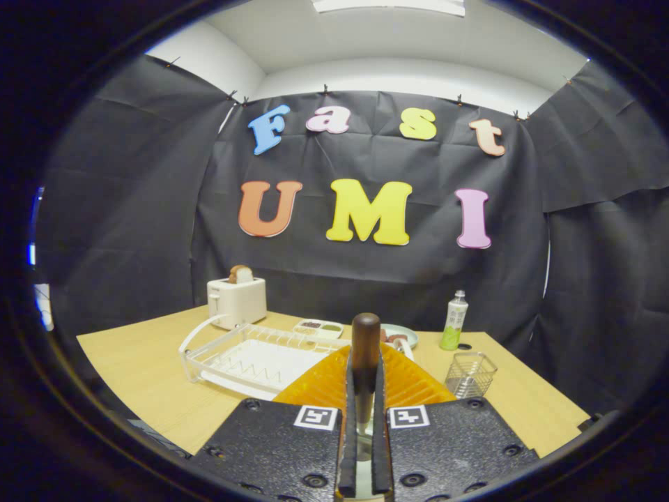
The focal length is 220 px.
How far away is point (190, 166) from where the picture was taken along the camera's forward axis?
0.913 meters

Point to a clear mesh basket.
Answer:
[470,374]

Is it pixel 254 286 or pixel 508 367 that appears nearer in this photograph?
pixel 508 367

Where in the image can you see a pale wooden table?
[143,362]

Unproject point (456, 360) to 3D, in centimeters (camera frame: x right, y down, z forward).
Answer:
(22.8, 24.4, 33.8)

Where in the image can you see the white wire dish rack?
(248,355)

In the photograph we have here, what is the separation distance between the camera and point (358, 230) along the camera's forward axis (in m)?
0.917

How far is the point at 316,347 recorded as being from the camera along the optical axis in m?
0.553

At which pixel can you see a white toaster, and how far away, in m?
[236,300], 0.614 m

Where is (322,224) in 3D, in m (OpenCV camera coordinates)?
(-0.053, -0.129, 0.940)

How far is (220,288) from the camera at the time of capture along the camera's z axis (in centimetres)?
59.7

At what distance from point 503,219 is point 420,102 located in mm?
871

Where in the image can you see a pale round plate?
(414, 339)

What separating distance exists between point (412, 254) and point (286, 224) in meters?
0.552

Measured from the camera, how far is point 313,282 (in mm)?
927

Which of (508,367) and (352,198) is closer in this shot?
(508,367)

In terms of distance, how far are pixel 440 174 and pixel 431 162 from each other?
0.081 metres

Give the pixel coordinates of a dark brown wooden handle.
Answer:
(365,348)

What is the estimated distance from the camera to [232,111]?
1025 mm

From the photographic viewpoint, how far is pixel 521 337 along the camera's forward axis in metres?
0.713

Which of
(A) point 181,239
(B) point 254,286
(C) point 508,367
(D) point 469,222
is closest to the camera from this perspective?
(C) point 508,367

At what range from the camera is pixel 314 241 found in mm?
940

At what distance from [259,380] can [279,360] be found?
0.109 metres
